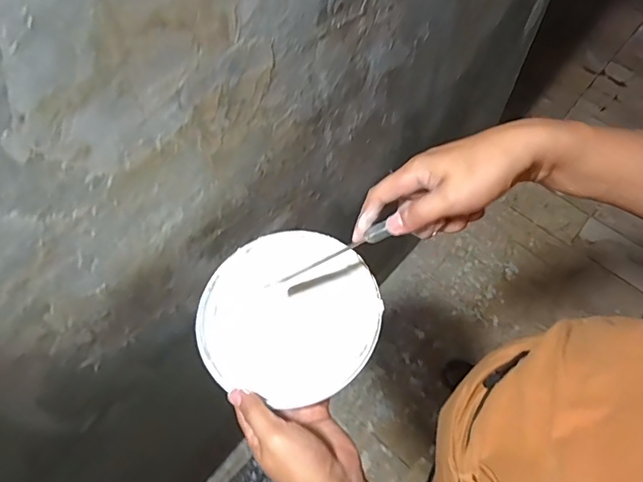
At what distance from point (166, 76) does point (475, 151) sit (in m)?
0.24

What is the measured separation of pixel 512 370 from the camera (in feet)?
1.35

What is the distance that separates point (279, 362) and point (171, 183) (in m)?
0.20

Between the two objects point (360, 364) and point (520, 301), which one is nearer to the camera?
point (360, 364)

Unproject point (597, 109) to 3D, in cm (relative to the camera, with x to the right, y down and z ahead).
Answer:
(114.6, -54.5, 183.7)

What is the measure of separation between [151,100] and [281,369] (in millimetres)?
265

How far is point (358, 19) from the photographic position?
0.50m

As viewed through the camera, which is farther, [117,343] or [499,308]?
[499,308]

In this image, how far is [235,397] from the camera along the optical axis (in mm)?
431

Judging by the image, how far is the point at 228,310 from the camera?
19.17 inches

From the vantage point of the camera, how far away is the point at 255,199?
1.904 feet

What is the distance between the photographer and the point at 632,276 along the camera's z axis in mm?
1480

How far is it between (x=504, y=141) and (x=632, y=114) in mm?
1925

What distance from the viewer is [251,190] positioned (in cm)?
56.3

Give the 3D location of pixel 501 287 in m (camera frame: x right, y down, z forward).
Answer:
(0.606, 0.158, 1.517)

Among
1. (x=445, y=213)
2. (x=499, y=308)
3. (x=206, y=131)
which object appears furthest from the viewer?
(x=499, y=308)

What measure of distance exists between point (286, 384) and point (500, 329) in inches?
47.16

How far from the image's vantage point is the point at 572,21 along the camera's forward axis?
6.747ft

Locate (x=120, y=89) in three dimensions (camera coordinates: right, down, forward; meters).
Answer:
(-0.141, -0.107, 0.341)

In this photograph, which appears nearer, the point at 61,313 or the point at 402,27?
the point at 61,313

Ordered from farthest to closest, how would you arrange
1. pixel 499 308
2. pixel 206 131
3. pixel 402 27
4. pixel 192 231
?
pixel 499 308, pixel 402 27, pixel 192 231, pixel 206 131

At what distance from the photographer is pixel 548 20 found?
2035 millimetres

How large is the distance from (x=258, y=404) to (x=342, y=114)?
1.221 feet
